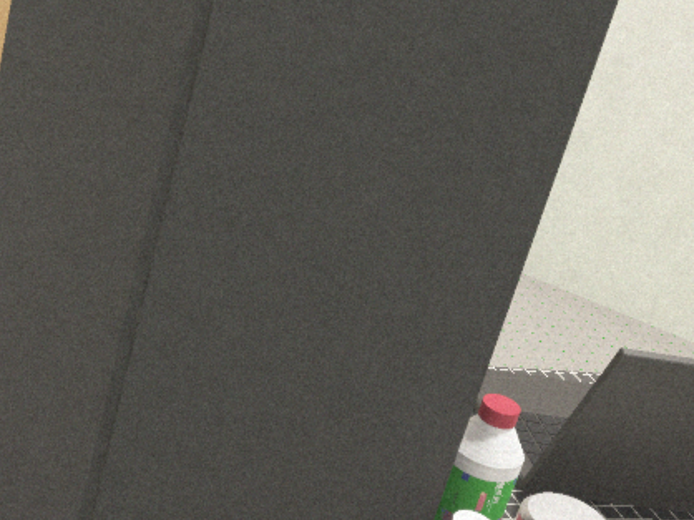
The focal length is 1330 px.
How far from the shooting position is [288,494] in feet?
2.88

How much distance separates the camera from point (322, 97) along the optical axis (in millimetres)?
739

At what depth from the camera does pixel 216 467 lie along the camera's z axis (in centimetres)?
83.1

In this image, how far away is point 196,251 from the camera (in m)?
0.74

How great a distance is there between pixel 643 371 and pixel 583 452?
0.11 metres

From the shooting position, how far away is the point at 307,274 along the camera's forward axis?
0.80 metres

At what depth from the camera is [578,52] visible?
832 mm

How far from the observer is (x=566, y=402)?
132.4 centimetres

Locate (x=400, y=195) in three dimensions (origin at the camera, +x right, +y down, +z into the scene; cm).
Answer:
(3.3, -3.9, 80.7)

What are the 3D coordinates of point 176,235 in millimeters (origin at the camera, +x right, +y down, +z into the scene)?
(-94, -14, 728)

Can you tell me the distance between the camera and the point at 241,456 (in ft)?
2.75
